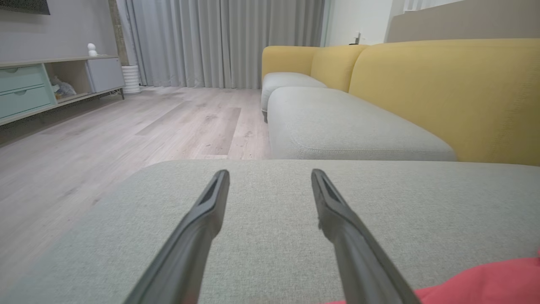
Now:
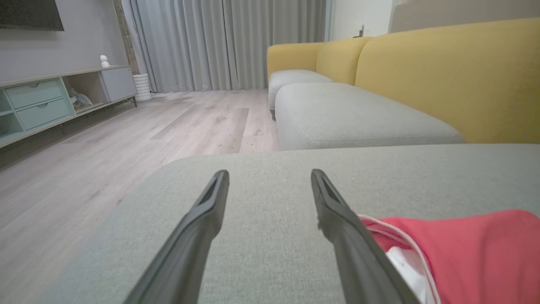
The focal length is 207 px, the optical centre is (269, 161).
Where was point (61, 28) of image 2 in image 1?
[47, 12]
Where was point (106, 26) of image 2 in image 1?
[96, 14]
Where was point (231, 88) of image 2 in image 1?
[224, 87]
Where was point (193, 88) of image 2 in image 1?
[184, 84]
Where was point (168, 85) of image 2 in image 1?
[159, 78]
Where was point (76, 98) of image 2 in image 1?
[58, 86]
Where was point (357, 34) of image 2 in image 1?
[354, 42]
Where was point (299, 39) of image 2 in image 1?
[295, 42]
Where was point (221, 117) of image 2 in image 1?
[211, 115]
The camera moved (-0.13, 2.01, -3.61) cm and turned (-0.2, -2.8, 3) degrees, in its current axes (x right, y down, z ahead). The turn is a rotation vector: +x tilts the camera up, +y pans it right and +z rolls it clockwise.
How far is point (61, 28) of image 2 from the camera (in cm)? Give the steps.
In image 1: (47, 12)
Lens distortion: too large to triangulate
Depth ≈ 182.5 cm
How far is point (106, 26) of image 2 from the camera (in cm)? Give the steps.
In image 1: (96, 14)
Lens distortion: too large to triangulate
Depth ≈ 247.0 cm
